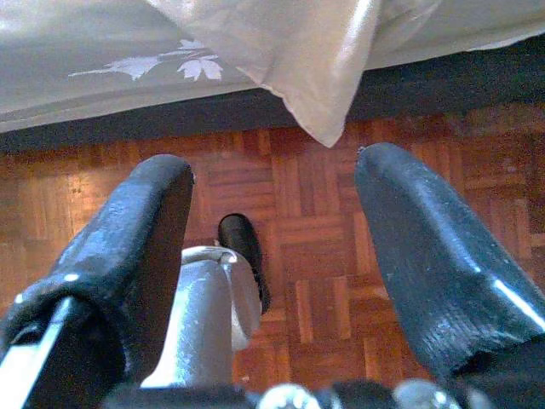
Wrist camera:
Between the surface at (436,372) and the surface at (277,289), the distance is 638 millimetres.
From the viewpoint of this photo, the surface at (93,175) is 663 millimetres away.
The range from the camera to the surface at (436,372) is 62 millimetres.
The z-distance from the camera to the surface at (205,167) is 666 millimetres.
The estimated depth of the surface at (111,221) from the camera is 62 millimetres.
